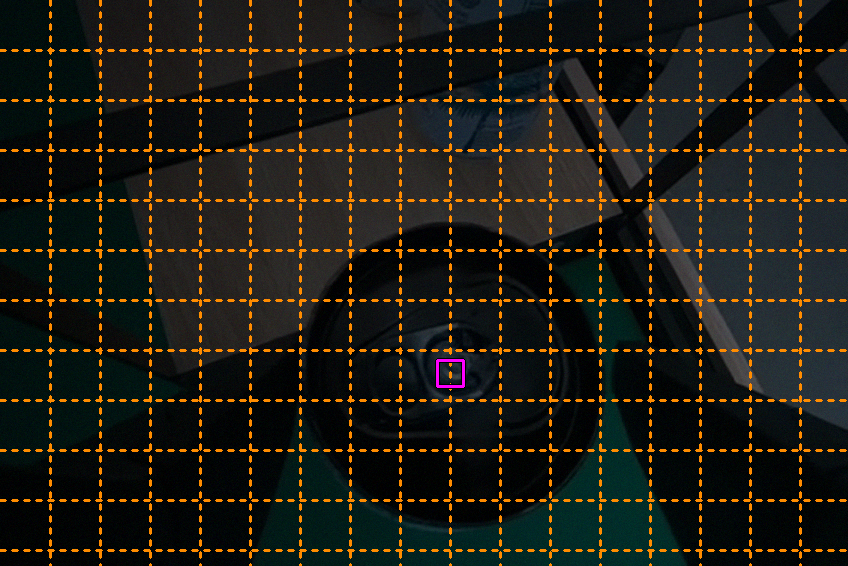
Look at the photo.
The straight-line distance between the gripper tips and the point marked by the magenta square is 1.0 centimeters.
